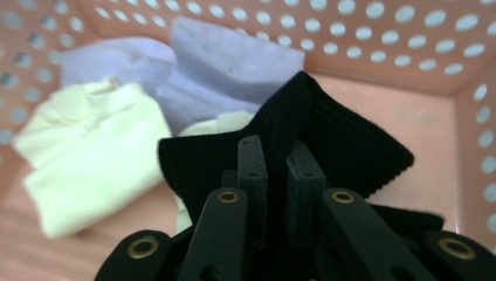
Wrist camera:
Please work out how wide the cream sock at pixel x=93, y=152 is.
1. 11.8 centimetres 2. 8.3 centimetres 3. 5.9 centimetres
2
The pink perforated basket at pixel x=397, y=100 and the black ribbed sock at pixel x=344, y=135: which of them is farther from the lens?
1. the black ribbed sock 2. the pink perforated basket
2
